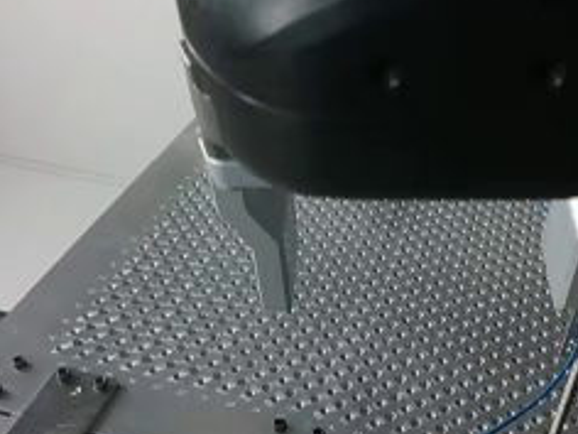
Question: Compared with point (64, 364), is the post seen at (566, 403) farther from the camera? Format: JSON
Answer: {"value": false}

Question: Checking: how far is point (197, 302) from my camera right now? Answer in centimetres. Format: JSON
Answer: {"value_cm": 66.3}

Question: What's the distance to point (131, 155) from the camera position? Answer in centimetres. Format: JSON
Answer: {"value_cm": 197.2}

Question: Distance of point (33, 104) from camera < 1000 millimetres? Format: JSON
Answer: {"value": false}

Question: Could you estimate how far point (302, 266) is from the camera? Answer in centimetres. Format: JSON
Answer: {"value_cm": 70.8}

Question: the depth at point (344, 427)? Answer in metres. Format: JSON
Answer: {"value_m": 0.549}

